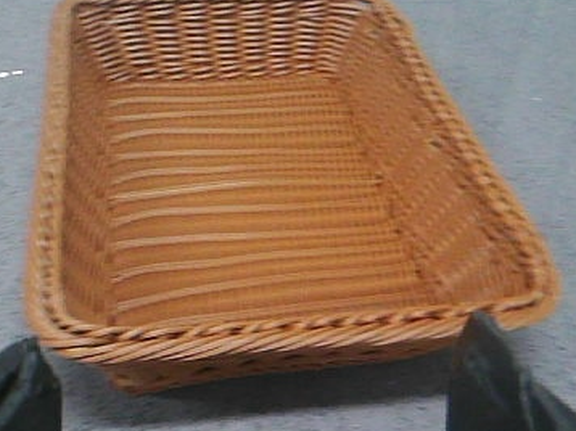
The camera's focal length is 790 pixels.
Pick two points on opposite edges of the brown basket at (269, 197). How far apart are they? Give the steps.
True size ≈ 24.0 cm
Edge pixels: (36, 195), (497, 175)
Apparent size = √((497 - 36)² + (195 - 175)²) = 461 px
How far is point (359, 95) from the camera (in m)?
0.560
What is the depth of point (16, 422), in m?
0.093
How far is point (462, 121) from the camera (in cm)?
46.6
